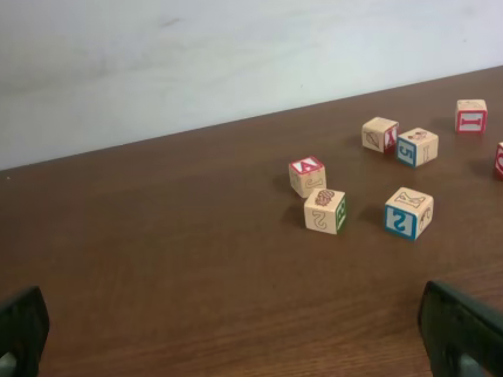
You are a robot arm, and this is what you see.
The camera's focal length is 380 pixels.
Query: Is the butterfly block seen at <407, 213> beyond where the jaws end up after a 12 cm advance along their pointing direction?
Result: Yes
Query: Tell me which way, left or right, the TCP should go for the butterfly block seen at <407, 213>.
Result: Right
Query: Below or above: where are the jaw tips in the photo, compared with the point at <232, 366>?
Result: Above
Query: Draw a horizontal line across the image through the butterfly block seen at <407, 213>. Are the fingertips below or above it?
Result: Below
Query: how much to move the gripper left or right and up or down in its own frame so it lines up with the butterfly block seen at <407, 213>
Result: 14.6 cm to the right, 10.4 cm down
